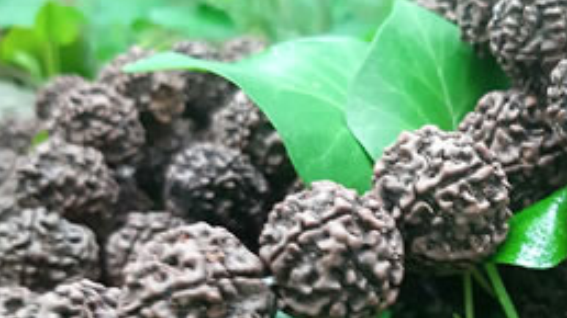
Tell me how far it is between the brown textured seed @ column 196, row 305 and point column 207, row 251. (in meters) 0.008 meters.
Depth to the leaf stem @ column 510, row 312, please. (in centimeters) 17.6 centimeters.
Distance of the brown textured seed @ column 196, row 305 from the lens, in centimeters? 14.6 centimeters.
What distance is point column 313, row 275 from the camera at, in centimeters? 15.2 centimeters.
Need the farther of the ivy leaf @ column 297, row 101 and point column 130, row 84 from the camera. Point column 130, row 84.
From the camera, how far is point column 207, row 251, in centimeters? 15.0 centimeters.
